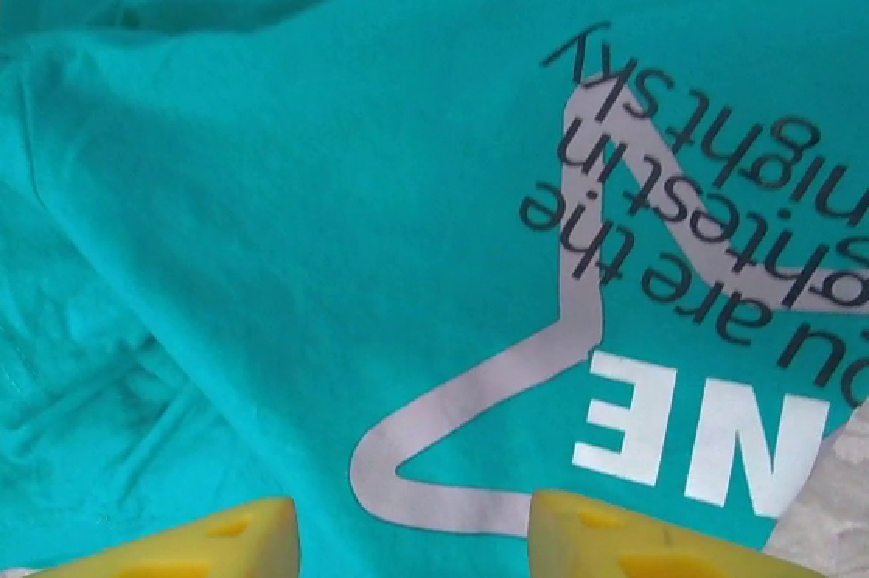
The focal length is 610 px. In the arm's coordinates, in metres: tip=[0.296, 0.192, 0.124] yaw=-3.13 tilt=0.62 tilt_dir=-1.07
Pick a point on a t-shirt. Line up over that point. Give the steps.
T-shirt: pixel (470, 230)
Going straight down, the gripper lands at: (504, 447)
Offset right in the image ≈ -0.009 m
Offset up in the image ≈ 0.062 m
Image right, in the arm's axes = (cos(yaw), sin(yaw)) = (cos(-3.13), sin(-3.13)) = (-1.000, -0.012)
Image up, in the arm's axes = (-sin(yaw), cos(yaw)) = (0.012, -1.000)
Move = offset right * image right + offset up * image up = -0.009 * (-1.000, -0.012) + 0.062 * (0.012, -1.000) = (0.010, -0.062) m
Target = tip + move = (0.296, 0.192) + (0.010, -0.062) = (0.306, 0.130) m
Length of the move = sqrt(0.010^2 + (-0.062)^2) = 0.063 m
Lined up before moving (within 0.02 m)? 0.063 >= 0.02, so no
